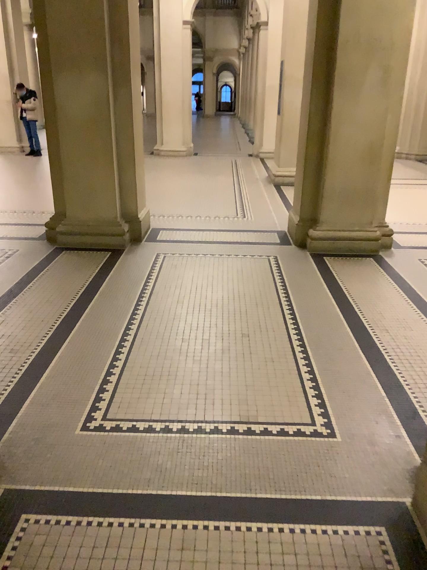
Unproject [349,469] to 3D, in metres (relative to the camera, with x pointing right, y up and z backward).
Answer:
(0.58, -0.82, -2.02)

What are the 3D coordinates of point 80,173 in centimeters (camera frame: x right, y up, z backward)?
(-134, 106, -475)

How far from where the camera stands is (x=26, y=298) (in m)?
3.66

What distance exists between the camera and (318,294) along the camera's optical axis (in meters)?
3.84

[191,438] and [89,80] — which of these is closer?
[191,438]

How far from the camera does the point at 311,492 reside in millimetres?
1907

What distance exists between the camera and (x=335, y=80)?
4.45 meters

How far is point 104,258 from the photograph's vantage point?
458 cm

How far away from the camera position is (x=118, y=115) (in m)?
4.74

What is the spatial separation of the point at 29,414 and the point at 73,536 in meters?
0.81

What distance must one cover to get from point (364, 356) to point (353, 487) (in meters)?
1.10

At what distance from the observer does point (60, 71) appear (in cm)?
442

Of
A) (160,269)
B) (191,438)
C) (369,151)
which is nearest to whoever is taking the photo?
(191,438)

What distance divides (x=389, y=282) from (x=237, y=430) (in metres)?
2.41

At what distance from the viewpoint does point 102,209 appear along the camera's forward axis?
16.3 ft

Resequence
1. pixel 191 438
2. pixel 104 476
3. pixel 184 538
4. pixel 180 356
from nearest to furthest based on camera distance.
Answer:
pixel 184 538 < pixel 104 476 < pixel 191 438 < pixel 180 356

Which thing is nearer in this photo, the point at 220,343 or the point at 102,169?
the point at 220,343

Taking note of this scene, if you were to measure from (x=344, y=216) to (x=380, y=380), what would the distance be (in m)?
2.55

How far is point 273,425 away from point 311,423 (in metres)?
0.19

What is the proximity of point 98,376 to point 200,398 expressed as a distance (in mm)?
615

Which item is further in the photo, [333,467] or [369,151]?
[369,151]

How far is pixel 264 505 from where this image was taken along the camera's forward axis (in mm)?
1836

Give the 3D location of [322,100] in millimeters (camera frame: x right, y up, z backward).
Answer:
(1056, 1714, -4535)
